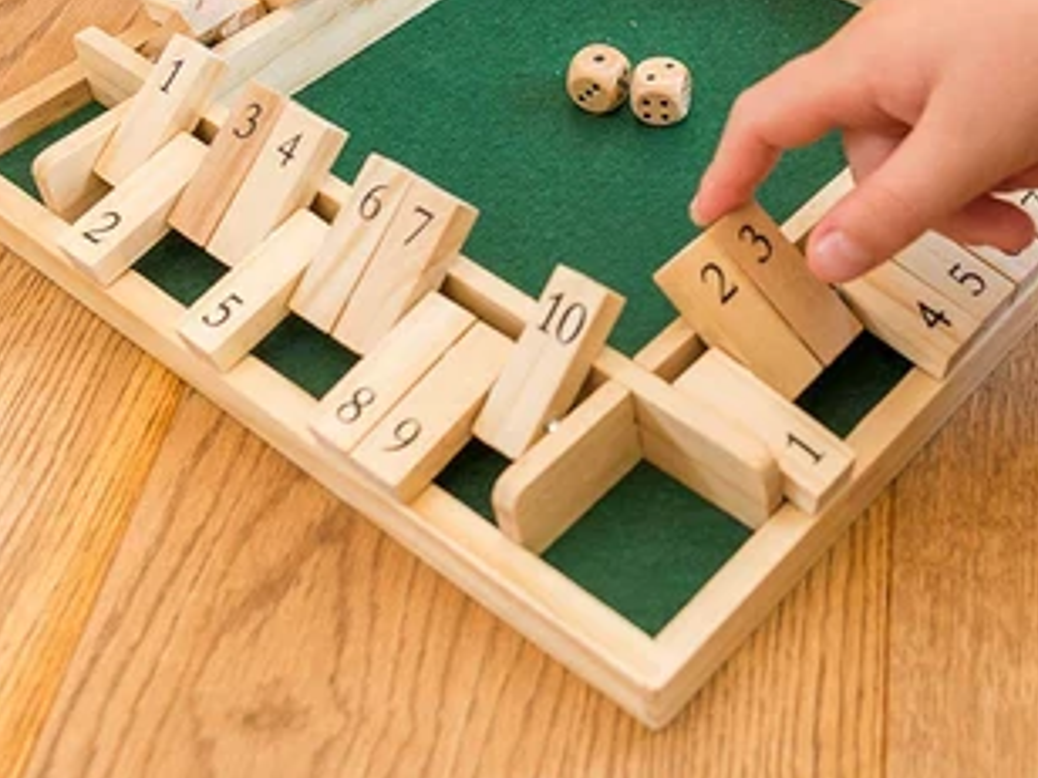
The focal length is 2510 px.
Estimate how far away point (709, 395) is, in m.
0.627
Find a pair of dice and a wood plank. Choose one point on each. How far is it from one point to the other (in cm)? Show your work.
Pair of dice: pixel (638, 89), depth ≈ 72.3 cm
Wood plank: pixel (551, 358), depth ≈ 62.5 cm
Difference across the image ≈ 7.3 cm
Depth difference = 72.3 - 62.5 = 9.8 cm
Total distance = √(difference across the image² + depth difference²) = √(7.3² + 9.8²) = 12.2 cm
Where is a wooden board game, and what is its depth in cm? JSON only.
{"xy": [544, 217], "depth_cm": 70.6}
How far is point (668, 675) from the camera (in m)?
0.586
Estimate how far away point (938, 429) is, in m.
0.652
